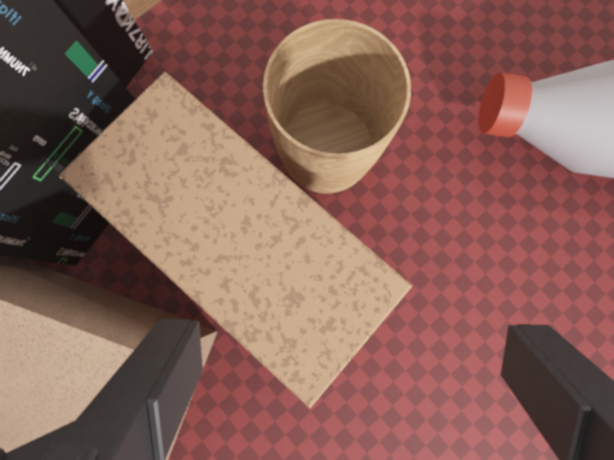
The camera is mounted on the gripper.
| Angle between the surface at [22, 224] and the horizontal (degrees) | 90 |
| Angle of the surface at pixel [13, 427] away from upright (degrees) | 43 |
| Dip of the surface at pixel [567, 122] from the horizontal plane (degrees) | 45 |
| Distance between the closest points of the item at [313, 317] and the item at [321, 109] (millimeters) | 13 |
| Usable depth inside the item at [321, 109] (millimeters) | 67 |
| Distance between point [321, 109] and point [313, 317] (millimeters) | 134 |
